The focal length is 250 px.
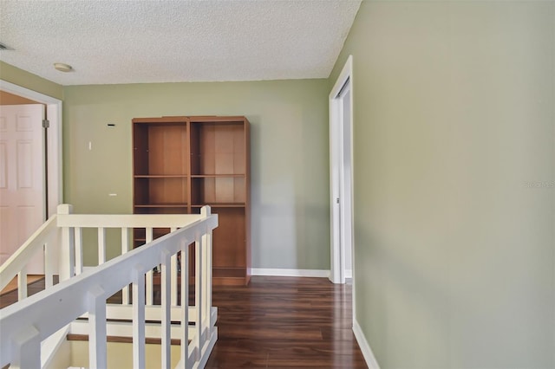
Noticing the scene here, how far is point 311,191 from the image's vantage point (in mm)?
3004

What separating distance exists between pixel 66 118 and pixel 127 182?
3.75ft

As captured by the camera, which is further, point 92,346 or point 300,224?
point 300,224

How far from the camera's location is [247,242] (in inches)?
112

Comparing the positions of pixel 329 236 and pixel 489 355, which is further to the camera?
pixel 329 236

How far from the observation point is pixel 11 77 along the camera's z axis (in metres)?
2.59

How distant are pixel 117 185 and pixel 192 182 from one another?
1.09 m

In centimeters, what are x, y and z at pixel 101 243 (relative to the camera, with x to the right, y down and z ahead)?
(-133, 45, 188)

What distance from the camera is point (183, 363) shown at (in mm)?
1280

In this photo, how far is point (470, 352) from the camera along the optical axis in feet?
2.37

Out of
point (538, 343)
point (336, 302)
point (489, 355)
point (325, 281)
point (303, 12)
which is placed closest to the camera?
point (538, 343)

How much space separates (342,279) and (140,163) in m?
2.68

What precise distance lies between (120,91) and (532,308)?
3903mm

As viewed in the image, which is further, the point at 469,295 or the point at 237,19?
the point at 237,19

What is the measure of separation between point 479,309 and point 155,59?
3014mm

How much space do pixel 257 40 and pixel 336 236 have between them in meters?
2.10

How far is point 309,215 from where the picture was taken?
3002 mm

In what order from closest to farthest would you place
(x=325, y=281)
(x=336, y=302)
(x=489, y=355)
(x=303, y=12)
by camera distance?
(x=489, y=355), (x=303, y=12), (x=336, y=302), (x=325, y=281)

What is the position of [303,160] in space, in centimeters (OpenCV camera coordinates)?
(31, -29, 301)

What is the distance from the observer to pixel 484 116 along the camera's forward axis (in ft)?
2.15

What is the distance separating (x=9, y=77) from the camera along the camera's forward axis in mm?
2564

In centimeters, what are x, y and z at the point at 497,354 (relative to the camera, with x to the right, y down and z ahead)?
(56, 43, 64)

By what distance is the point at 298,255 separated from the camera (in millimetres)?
3014
